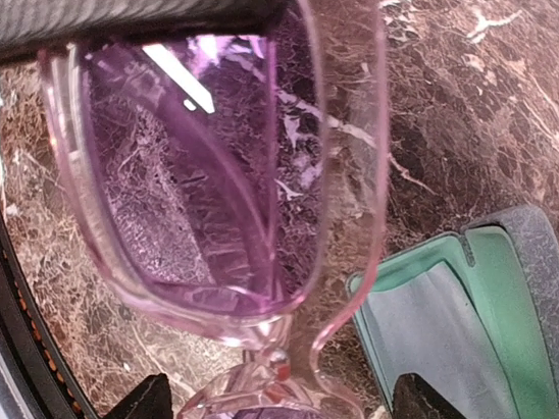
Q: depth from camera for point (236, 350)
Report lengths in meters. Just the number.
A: 0.174
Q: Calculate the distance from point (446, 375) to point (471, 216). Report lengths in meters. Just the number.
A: 0.087
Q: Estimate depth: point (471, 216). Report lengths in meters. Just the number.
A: 0.174
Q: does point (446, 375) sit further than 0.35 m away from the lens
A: no
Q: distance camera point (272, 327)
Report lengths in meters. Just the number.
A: 0.171
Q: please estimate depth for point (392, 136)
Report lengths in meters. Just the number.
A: 0.187
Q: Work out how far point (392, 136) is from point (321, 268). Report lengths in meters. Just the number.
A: 0.084
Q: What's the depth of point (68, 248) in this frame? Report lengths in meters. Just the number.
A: 0.195
